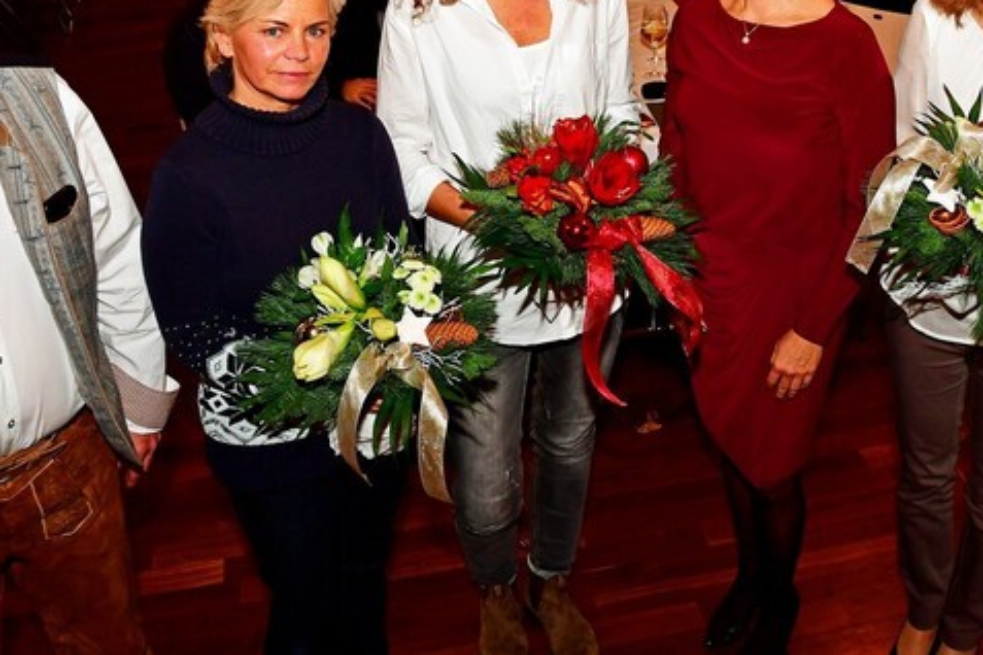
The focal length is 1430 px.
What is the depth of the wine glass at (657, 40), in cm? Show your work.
Endpoints: (659, 6), (649, 63)
Actual size ≈ 18.8 cm
Apparent size = √((659 − 649)² + (63 − 6)²) = 58 px
Depth = focal length × actual size / apparent size = 1430 × 18.8 / 58 = 463.5 cm
